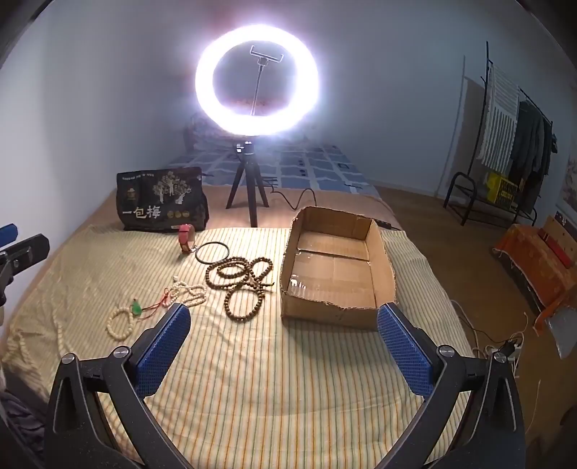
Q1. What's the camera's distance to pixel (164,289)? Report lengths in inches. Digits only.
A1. 13

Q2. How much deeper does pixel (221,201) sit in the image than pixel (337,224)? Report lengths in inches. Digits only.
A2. 5

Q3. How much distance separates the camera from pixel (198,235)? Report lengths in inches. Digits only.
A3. 19

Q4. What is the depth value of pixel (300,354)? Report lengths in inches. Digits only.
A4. 11

